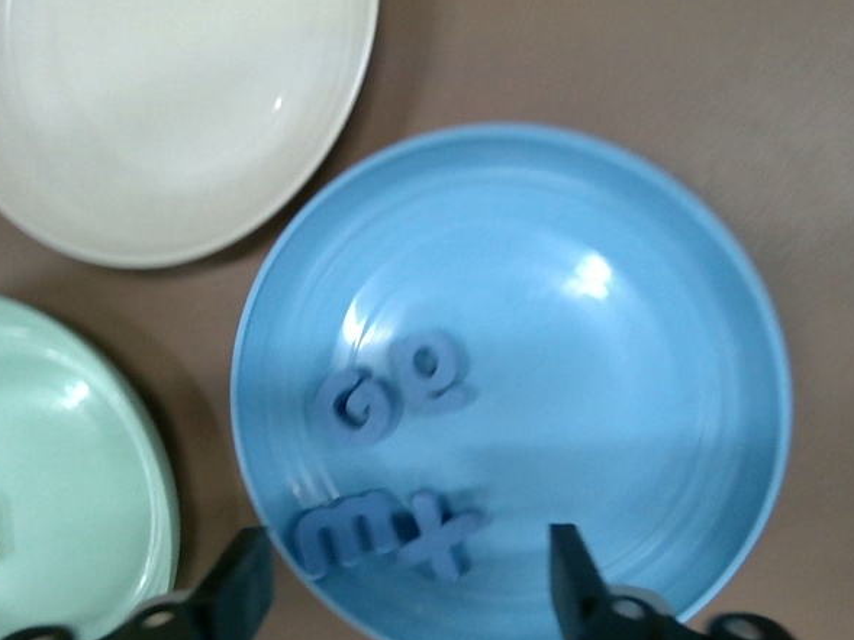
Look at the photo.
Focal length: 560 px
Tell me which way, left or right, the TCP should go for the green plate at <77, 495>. Left.
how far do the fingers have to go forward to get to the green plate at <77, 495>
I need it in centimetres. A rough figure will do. 9 cm.
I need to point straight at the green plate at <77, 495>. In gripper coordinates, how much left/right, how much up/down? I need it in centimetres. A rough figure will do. 16 cm left, 3 cm down.
